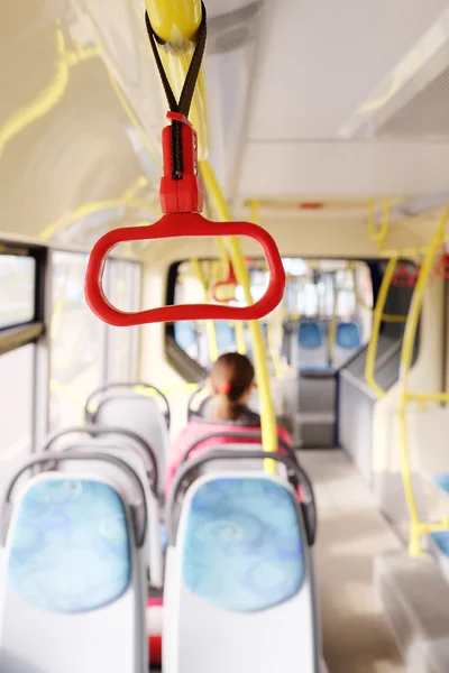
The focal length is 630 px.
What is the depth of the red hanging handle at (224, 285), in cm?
310.4
